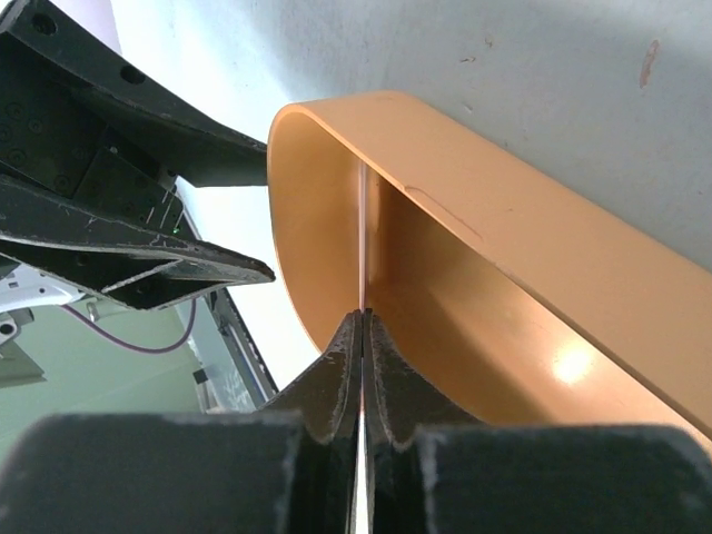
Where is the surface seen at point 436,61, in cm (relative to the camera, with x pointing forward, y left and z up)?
(14.8, -2.5, 6.4)

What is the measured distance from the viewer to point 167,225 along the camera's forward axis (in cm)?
24.2

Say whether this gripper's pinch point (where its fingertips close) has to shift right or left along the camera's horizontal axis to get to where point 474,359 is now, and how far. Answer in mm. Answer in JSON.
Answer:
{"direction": "right", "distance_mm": 42}

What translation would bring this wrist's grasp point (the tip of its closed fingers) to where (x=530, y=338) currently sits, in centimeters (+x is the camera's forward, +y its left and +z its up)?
(0.4, -5.4, -0.6)

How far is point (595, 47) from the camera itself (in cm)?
10.4

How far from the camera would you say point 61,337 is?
5.253 feet

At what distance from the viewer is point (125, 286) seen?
216 millimetres

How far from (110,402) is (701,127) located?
6.745 ft

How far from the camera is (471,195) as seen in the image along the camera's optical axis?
0.366 feet

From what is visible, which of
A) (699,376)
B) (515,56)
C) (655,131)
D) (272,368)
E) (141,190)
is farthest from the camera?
(272,368)

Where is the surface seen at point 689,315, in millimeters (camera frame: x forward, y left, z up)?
(86, -61, -9)

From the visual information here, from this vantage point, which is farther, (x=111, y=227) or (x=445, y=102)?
(x=111, y=227)

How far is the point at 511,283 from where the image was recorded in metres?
0.153

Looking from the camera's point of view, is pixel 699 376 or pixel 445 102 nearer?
pixel 699 376

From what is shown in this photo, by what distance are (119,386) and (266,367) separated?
154.4 centimetres

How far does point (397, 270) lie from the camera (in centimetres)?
20.3

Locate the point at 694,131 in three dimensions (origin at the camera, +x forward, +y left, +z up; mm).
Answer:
(93, -67, 27)

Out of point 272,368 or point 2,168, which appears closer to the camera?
point 2,168

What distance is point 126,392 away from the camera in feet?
5.998

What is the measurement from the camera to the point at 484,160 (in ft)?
0.419

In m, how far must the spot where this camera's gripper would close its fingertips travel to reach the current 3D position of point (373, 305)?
0.060

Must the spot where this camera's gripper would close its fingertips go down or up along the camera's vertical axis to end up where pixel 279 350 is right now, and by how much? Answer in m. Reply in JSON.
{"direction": "down", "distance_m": 0.059}

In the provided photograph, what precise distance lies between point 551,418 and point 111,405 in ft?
6.552

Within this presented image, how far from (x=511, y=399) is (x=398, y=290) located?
2.53 inches

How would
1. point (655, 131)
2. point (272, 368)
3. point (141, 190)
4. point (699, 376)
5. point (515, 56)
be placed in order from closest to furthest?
point (699, 376) < point (655, 131) < point (515, 56) < point (141, 190) < point (272, 368)

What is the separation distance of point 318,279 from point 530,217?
0.120m

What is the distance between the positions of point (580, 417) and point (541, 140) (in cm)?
8.4
